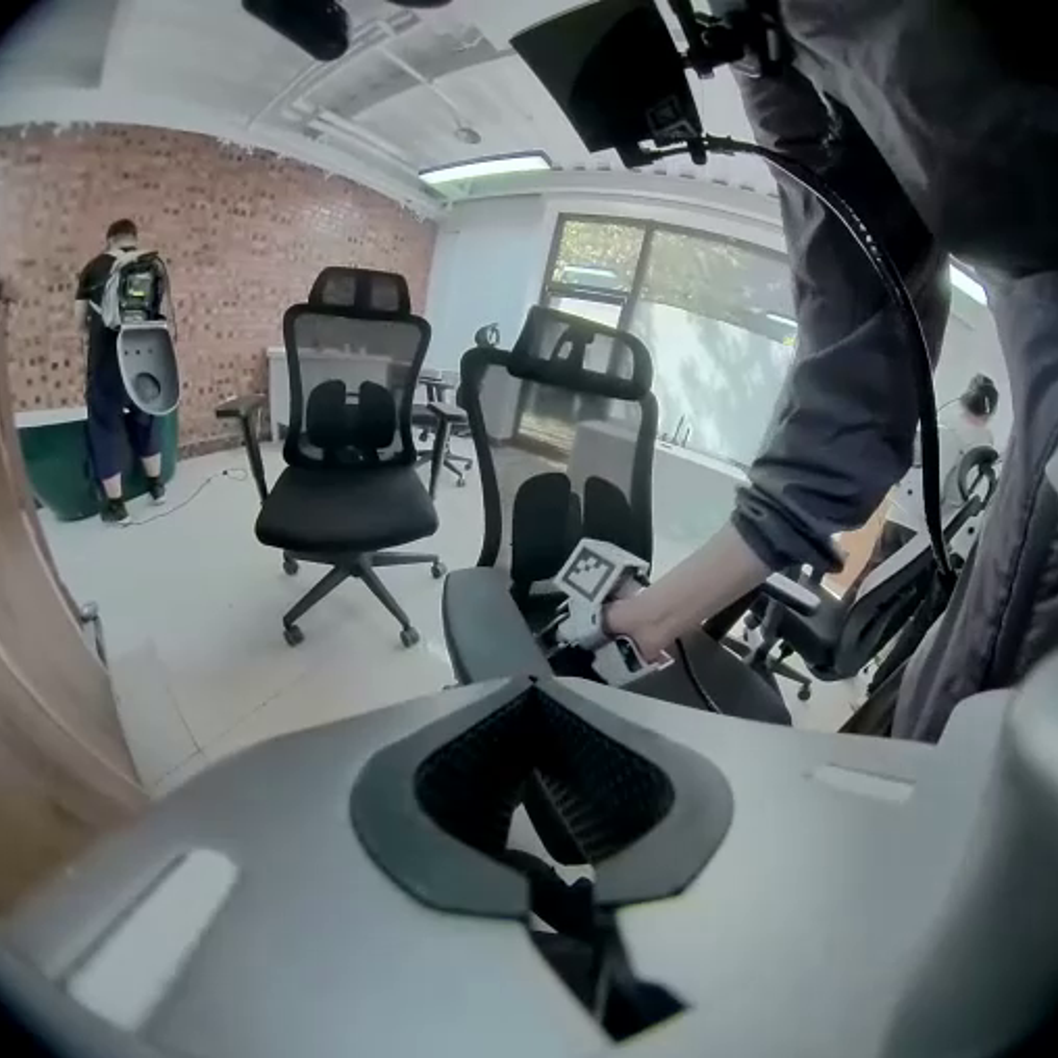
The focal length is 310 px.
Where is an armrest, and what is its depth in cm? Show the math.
Location: (482, 627)
Edge pixels: (446, 636), (523, 617)
Size in the image = sqrt((523 - 446)^2 + (636 - 617)^2) = 79 px
Physical size: about 8.2 cm
Depth = focal length * physical size / size in the image = 310 * 8.2 / 79 = 32.2 cm
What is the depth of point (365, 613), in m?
1.051
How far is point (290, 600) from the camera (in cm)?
99.5
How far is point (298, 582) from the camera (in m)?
1.087
